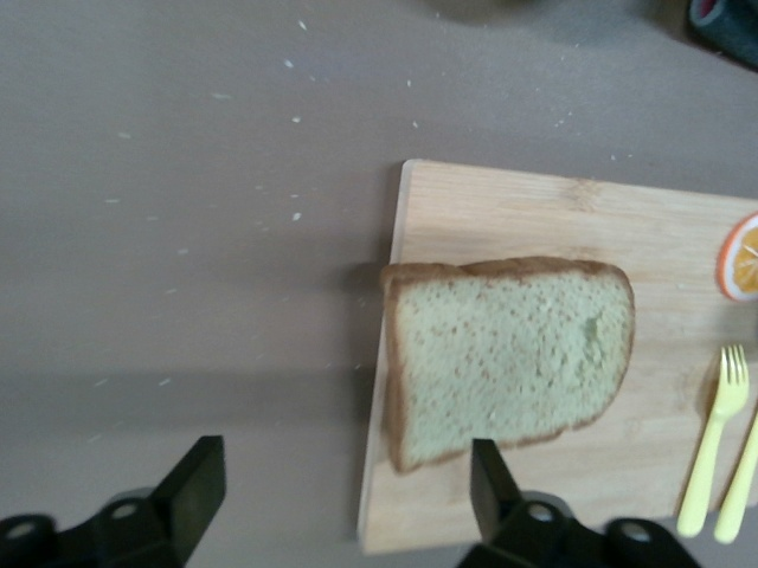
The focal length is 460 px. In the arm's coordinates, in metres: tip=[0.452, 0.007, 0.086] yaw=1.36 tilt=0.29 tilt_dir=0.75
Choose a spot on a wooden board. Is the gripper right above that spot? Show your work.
Wooden board: at (622, 466)
Spot straight below the gripper: (320, 351)
Error right in the picture ~ 0.201 m
Error up in the picture ~ -0.106 m
Picture right, in the arm's axes = (cos(yaw), sin(yaw)) = (cos(1.36), sin(1.36)) = (0.209, 0.978)
Picture up, in the arm's axes = (-sin(yaw), cos(yaw)) = (-0.978, 0.209)
Move = error right * picture right + error up * picture up = 0.201 * (0.209, 0.978) + (-0.106) * (-0.978, 0.209) = (0.146, 0.174) m
Goal = tip + move = (0.452, 0.007) + (0.146, 0.174) = (0.598, 0.181) m
Distance to move = sqrt(0.146**2 + 0.174**2) = 0.227 m
Lined up (within 0.02 m)? 0.227 >= 0.02, so no
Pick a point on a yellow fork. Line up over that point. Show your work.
Yellow fork: at (730, 401)
Spot straight below the gripper: (320, 351)
Error right in the picture ~ 0.268 m
Error up in the picture ~ -0.059 m
Picture right, in the arm's axes = (cos(yaw), sin(yaw)) = (cos(1.36), sin(1.36)) = (0.209, 0.978)
Picture up, in the arm's axes = (-sin(yaw), cos(yaw)) = (-0.978, 0.209)
Move = error right * picture right + error up * picture up = 0.268 * (0.209, 0.978) + (-0.059) * (-0.978, 0.209) = (0.114, 0.250) m
Goal = tip + move = (0.452, 0.007) + (0.114, 0.250) = (0.566, 0.257) m
Distance to move = sqrt(0.114**2 + 0.250**2) = 0.275 m
Already lined up (within 0.02 m)? 0.275 >= 0.02, so no
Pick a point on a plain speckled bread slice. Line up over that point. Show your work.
Plain speckled bread slice: at (509, 352)
Spot straight below the gripper: (320, 351)
Error right in the picture ~ 0.095 m
Error up in the picture ~ 0.002 m
Picture right, in the arm's axes = (cos(yaw), sin(yaw)) = (cos(1.36), sin(1.36)) = (0.209, 0.978)
Picture up, in the arm's axes = (-sin(yaw), cos(yaw)) = (-0.978, 0.209)
Move = error right * picture right + error up * picture up = 0.095 * (0.209, 0.978) + 0.002 * (-0.978, 0.209) = (0.018, 0.093) m
Goal = tip + move = (0.452, 0.007) + (0.018, 0.093) = (0.470, 0.100) m
Distance to move = sqrt(0.018**2 + 0.093**2) = 0.095 m
Already lined up (within 0.02 m)? 0.095 >= 0.02, so no
